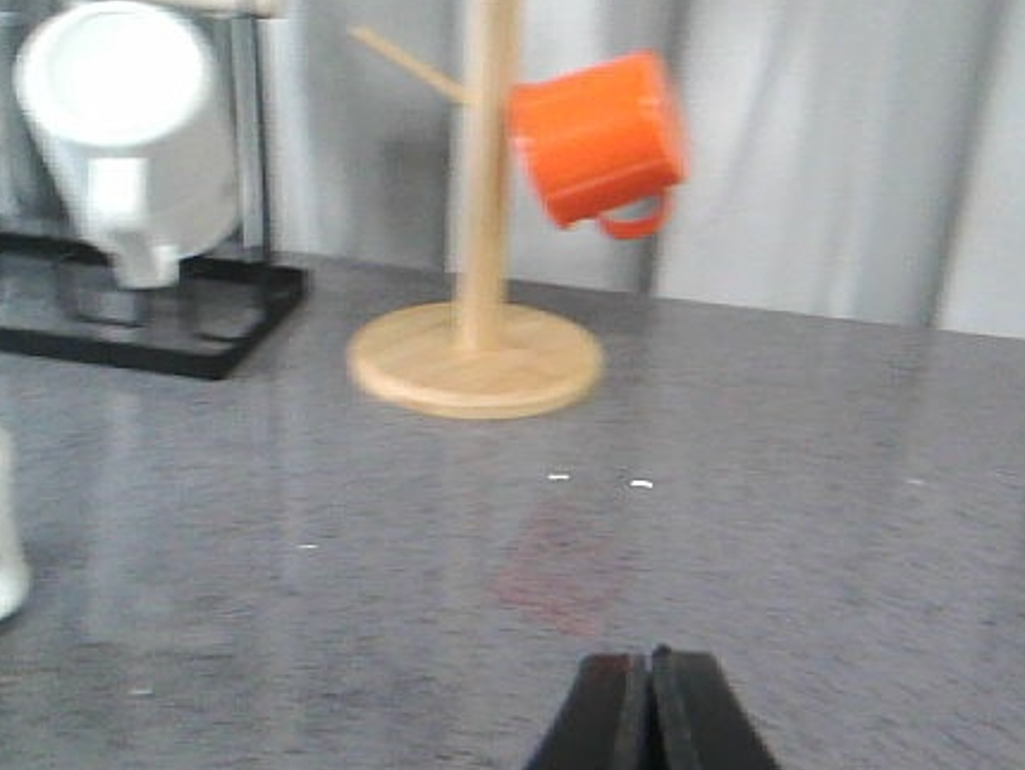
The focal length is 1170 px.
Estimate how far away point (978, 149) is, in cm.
69.8
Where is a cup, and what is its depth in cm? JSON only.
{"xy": [596, 130], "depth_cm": 55.2}
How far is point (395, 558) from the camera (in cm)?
46.6
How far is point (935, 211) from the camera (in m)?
0.727
